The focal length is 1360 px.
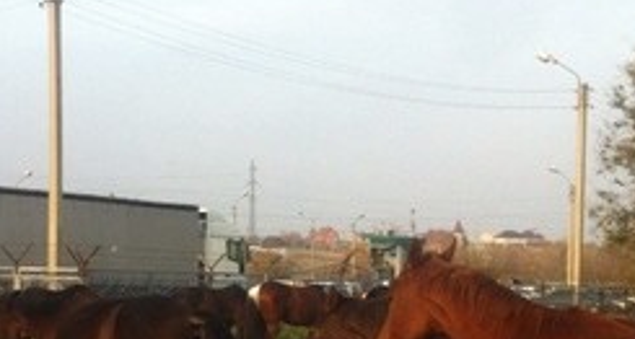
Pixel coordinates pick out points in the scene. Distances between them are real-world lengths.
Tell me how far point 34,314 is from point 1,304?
30.5 inches

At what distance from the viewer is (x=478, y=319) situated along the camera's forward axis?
24.0 feet

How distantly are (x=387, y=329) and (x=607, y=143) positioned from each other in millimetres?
29119

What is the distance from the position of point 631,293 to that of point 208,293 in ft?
92.3

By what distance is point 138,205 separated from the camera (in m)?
47.9

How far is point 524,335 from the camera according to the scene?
710cm

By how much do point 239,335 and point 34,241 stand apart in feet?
93.4

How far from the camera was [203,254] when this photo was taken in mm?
51711

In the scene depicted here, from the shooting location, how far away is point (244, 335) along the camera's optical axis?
54.4ft

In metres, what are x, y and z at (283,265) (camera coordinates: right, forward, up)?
(-1.87, 75.00, -5.27)

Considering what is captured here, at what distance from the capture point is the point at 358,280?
151ft

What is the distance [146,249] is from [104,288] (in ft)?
39.8

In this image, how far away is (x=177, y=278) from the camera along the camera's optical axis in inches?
1852

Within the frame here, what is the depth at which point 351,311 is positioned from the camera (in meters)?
11.2

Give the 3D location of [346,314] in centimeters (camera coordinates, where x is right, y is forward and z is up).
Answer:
(23, 1121, -119)

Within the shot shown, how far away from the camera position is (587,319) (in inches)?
280

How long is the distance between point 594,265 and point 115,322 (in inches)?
2700

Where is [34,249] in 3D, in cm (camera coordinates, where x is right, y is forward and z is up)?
(-926, 4413, -264)
